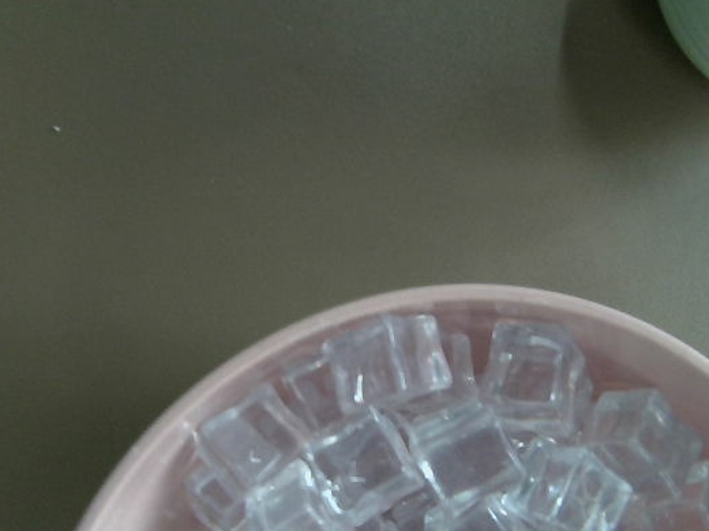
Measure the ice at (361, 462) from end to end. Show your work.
Physical size ≈ 2.8 cm
Edge pixels: (341, 427), (388, 507)
Apparent size = √((388 − 341)² + (507 − 427)²) = 93 px
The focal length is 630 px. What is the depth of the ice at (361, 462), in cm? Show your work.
Distance = focal length × physical size / apparent size = 630 × 2.8 / 93 = 19.0 cm
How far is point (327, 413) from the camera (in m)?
0.179
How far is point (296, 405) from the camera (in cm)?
17.9
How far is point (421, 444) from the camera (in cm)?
18.1
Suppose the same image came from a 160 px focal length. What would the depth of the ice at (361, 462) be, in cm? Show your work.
Distance = focal length × physical size / apparent size = 160 × 2.8 / 93 = 4.8 cm
